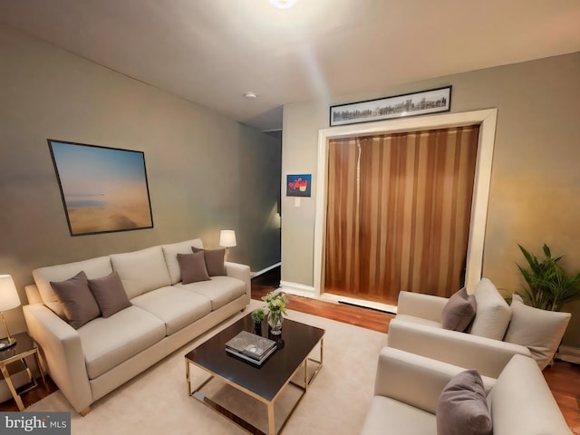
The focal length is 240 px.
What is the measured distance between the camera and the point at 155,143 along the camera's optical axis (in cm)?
297

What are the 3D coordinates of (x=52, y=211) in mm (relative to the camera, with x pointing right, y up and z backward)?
(-2144, 53, -2158)

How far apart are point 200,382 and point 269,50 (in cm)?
287

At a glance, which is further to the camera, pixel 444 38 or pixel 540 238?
pixel 540 238

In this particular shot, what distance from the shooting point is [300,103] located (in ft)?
11.1

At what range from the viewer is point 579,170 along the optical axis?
7.11 feet

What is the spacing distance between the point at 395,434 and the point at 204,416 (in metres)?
1.25

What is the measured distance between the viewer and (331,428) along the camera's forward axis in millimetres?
1559

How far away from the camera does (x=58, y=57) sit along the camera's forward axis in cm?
213

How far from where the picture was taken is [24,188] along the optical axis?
2.00 meters

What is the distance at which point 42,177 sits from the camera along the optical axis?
2.09 metres

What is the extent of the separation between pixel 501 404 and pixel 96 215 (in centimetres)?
330

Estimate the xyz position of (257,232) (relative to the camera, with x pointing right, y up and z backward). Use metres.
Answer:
(-0.65, -0.30, -4.84)

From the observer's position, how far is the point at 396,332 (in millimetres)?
1699

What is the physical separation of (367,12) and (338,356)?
281 centimetres

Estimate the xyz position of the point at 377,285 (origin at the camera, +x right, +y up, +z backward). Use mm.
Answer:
(1210, -935, -3314)

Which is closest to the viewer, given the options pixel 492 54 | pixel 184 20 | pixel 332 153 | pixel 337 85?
pixel 184 20

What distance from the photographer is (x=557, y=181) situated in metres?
2.24

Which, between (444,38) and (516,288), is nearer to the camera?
(444,38)

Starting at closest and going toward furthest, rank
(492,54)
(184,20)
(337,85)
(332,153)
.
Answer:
(184,20) < (492,54) < (337,85) < (332,153)

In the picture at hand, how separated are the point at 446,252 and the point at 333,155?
1.89 meters

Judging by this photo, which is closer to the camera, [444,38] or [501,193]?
[444,38]

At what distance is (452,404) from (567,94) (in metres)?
2.89
